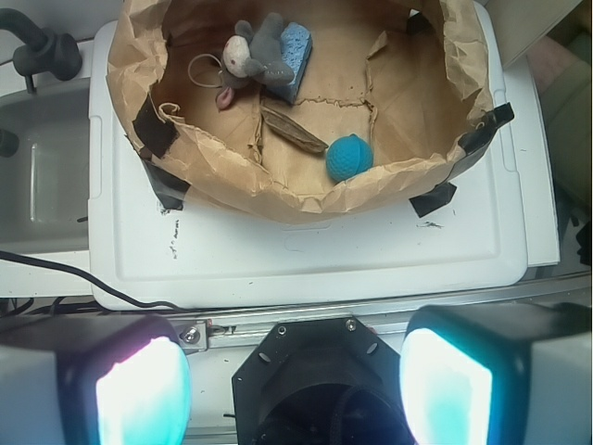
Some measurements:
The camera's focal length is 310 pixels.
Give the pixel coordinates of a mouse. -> <252, 51>
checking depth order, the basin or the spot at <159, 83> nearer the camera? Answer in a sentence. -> The nearer to the camera, of the basin and the spot at <159, 83>, is the spot at <159, 83>.
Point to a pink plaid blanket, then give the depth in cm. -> This image doesn't seem to have a pink plaid blanket in it.
